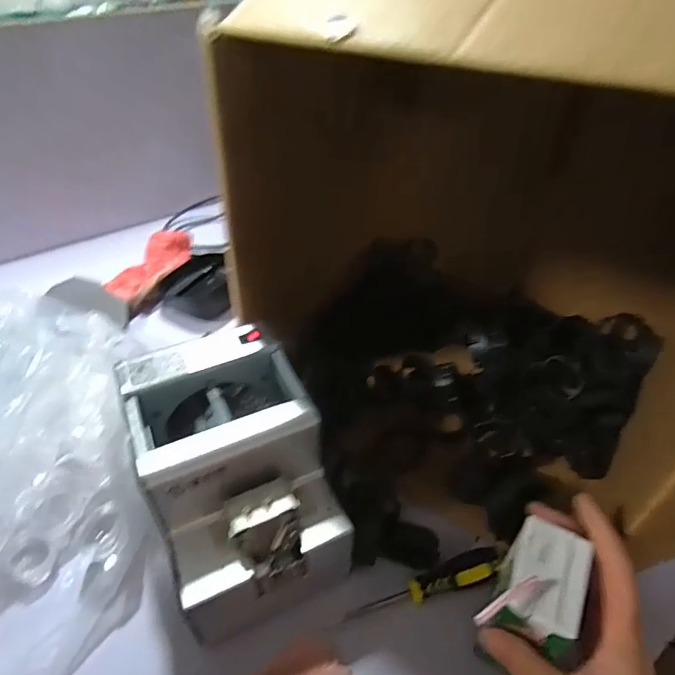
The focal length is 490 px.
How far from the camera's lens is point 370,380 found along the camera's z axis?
0.512 metres

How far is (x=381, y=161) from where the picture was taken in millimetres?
665

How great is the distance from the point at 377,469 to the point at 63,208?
27.39 inches

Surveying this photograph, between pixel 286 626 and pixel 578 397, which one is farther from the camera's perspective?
pixel 578 397

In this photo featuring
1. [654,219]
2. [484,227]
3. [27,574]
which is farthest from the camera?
[484,227]

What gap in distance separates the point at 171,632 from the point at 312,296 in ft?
1.340

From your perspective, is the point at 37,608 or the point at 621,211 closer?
the point at 37,608

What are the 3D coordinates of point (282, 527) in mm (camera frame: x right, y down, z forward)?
(-38, 132, 338)

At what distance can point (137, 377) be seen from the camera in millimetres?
372

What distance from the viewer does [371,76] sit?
2.076 feet

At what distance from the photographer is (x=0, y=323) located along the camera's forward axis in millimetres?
489

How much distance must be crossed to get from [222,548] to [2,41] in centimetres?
70.1

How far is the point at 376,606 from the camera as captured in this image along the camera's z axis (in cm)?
38.3

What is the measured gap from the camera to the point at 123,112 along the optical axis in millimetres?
766

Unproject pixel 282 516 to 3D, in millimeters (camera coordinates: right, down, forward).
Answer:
(-38, 124, 338)

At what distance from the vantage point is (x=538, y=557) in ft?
1.029

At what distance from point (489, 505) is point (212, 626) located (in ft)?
0.797

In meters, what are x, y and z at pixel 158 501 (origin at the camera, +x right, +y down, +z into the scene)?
(-0.116, 0.106, 0.315)

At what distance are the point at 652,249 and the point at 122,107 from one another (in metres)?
0.756

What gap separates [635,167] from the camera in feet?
1.548

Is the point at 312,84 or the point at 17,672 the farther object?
the point at 312,84

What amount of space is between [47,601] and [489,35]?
661 mm

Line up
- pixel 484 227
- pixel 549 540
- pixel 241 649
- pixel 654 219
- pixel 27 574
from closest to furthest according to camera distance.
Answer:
pixel 549 540
pixel 241 649
pixel 27 574
pixel 654 219
pixel 484 227
